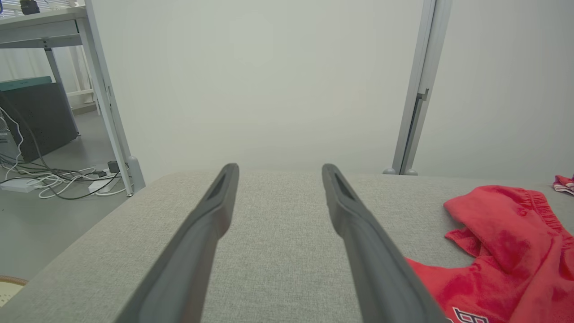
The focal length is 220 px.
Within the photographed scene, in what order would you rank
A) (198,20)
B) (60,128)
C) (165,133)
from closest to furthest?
1. (198,20)
2. (165,133)
3. (60,128)

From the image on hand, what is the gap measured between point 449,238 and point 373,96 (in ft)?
1.581

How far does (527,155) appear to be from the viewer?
0.670m

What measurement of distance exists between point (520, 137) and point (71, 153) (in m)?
2.415

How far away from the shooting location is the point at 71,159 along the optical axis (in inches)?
55.94

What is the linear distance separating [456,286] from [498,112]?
0.687 meters

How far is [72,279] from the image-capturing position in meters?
0.239

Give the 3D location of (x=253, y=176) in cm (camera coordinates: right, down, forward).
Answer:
(-6.9, 4.2, 45.6)

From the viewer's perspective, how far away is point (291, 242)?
27.7 centimetres

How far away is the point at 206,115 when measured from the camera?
0.746 metres

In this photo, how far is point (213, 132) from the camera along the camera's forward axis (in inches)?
30.27

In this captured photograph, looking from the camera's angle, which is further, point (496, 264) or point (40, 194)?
point (40, 194)

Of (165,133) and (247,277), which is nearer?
(247,277)

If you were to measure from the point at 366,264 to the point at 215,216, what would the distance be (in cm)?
5.0

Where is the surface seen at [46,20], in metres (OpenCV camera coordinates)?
(-0.916, -0.522, 0.775)

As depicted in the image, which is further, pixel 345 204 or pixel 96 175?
pixel 96 175

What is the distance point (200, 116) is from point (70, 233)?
2.403ft

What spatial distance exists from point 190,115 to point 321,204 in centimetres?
59.8

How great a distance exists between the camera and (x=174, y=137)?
31.31 inches

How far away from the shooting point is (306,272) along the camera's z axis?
0.238 meters

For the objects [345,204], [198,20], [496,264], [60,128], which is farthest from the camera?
[60,128]

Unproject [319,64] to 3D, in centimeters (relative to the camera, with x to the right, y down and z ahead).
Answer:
(9.6, -26.7, 64.0)

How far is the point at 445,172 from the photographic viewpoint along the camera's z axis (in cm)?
72.2
